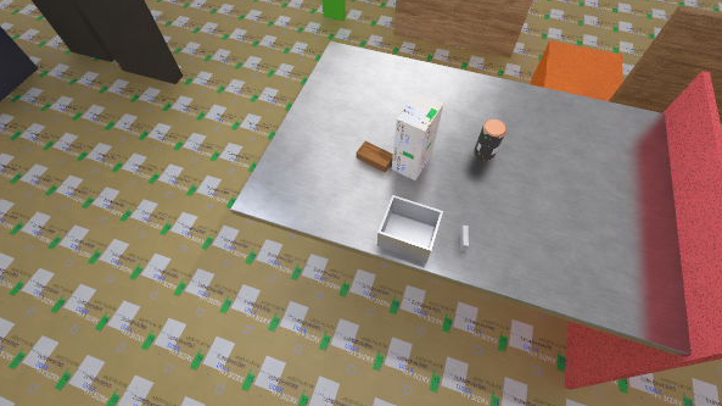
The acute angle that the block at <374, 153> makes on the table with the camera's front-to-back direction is 57 deg.
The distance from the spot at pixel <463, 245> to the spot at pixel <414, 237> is 0.130 m.
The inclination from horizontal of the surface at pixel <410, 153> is 90 deg.
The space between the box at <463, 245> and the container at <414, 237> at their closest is 0.061 m.
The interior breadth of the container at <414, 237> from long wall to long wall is 0.106 m.
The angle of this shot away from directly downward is 30 deg.
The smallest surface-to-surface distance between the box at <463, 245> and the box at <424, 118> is 0.199 m.
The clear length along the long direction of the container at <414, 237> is 0.128 m.
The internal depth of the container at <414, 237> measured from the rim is 0.079 m.
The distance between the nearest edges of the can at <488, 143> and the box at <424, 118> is 0.134 m.
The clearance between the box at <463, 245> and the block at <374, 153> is 0.280 m.
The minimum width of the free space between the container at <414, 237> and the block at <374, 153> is 0.129 m.
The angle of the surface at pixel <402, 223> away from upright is 90 deg.
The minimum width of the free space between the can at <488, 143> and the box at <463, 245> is 0.258 m.
